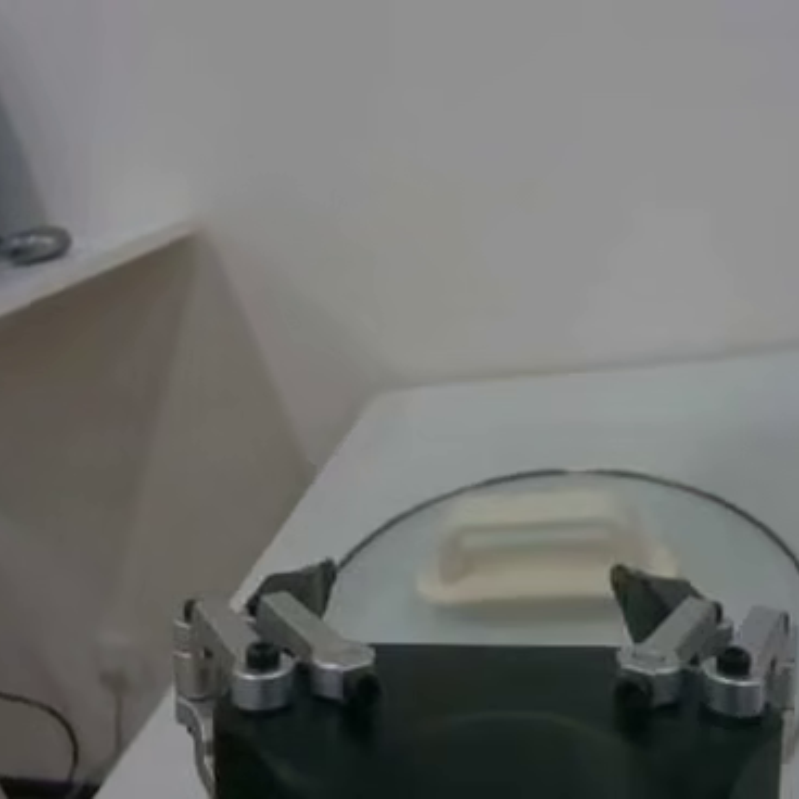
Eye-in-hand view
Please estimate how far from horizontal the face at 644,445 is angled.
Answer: 0°
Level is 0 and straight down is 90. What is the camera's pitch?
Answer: 23°
